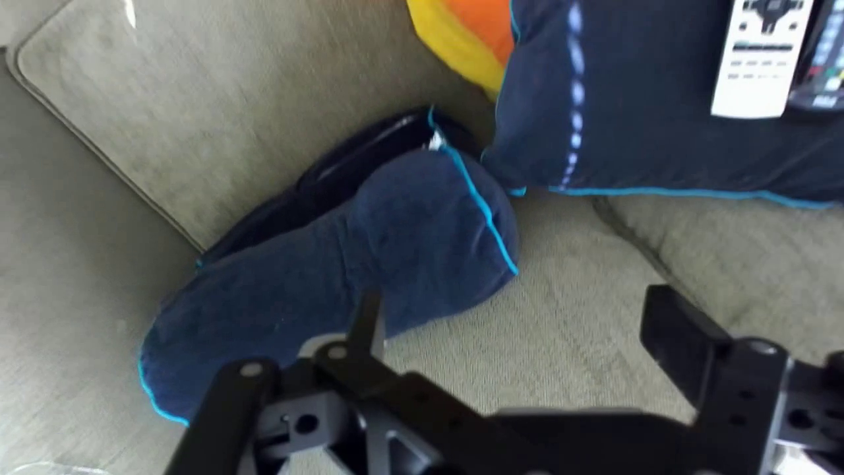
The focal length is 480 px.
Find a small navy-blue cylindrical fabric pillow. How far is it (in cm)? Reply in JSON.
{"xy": [417, 241], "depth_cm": 45.6}
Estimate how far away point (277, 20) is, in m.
0.635
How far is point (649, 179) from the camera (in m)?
0.464
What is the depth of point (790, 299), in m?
0.466
